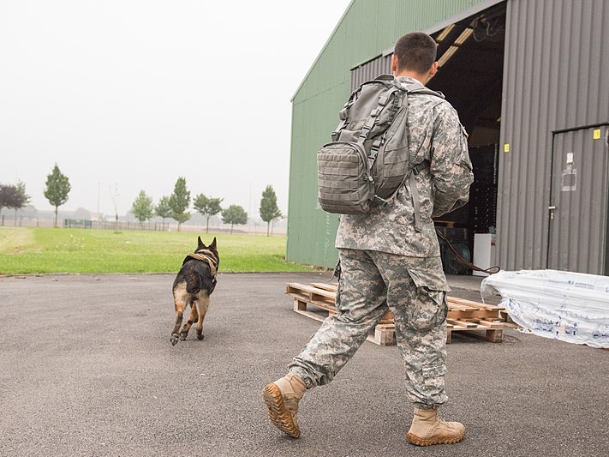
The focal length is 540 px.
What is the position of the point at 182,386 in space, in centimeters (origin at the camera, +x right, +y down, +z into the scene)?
(-88, 114, 395)

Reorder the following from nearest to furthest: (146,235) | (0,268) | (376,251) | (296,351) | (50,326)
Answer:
(376,251) → (296,351) → (50,326) → (0,268) → (146,235)

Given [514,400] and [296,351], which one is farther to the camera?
[296,351]

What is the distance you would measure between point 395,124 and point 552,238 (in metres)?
6.27

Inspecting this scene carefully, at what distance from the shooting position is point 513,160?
901 centimetres

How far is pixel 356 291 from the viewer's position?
117 inches

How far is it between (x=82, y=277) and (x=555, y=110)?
34.3 ft

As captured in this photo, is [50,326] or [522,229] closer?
[50,326]

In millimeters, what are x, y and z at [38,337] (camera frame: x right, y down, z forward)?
(-2772, 1133, 5717)

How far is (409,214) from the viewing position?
9.24 feet

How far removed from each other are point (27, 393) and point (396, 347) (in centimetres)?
320

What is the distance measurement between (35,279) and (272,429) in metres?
10.4

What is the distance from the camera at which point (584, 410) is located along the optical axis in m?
3.53

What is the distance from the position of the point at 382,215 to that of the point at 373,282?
1.23 feet

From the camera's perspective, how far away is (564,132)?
26.5 feet

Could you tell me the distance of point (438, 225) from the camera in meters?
15.3

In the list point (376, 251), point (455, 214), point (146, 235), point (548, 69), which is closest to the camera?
point (376, 251)

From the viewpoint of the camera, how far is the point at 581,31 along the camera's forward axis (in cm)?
773

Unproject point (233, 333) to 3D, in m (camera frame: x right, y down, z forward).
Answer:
(-0.78, 1.16, 5.98)

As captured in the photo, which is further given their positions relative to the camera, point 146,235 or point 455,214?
point 146,235

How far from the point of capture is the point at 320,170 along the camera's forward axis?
2.91 metres

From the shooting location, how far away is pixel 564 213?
26.2ft

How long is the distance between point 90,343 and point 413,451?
3.76 meters
